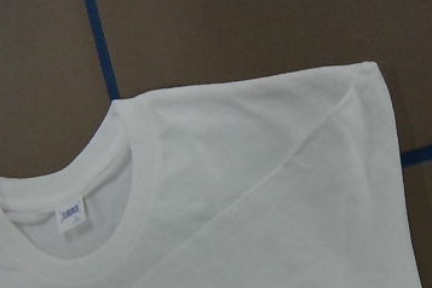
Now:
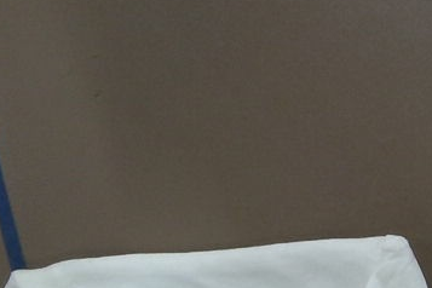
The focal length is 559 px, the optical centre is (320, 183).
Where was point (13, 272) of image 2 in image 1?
[112, 102]
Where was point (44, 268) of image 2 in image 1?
[133, 98]
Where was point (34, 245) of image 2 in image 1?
[126, 84]
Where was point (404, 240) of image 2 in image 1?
[375, 63]
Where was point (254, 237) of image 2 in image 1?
[274, 69]
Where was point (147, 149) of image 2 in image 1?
[201, 12]
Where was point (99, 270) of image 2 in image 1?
[170, 98]
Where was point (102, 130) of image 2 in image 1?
[171, 0]
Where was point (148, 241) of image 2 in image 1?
[202, 77]
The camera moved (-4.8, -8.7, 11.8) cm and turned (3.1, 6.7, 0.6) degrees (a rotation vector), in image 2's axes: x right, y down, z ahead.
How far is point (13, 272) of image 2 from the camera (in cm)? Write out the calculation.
Match in image 1: (112, 102)
Lens distortion: small
Without the rotation = (112, 102) rotated by (-3.1, -6.7, -0.6) degrees = (35, 132)
Disparity in y = 132 - 272 = -140 px
Pixels from centre = 132 - 183 = -51 px
Depth = (focal length × move down - pixels from centre × move ahead) / disparity = (559 × (-8.7) - (-51) × 11.8) / (-140) = (-4863.3 - (-601.8)) / (-140) = -4261.5 / (-140) = 30.4 cm
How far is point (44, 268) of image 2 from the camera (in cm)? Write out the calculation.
Match in image 1: (133, 98)
Lens distortion: small
Without the rotation = (133, 98) rotated by (-3.1, -6.7, -0.6) degrees = (58, 128)
Disparity in y = 128 - 268 = -140 px
Pixels from centre = 128 - 183 = -55 px
Depth = (focal length × move down - pixels from centre × move ahead) / disparity = (559 × (-8.7) - (-55) × 11.8) / (-140) = (-4863.3 - (-649)) / (-140) = -4214.3 / (-140) = 30.1 cm
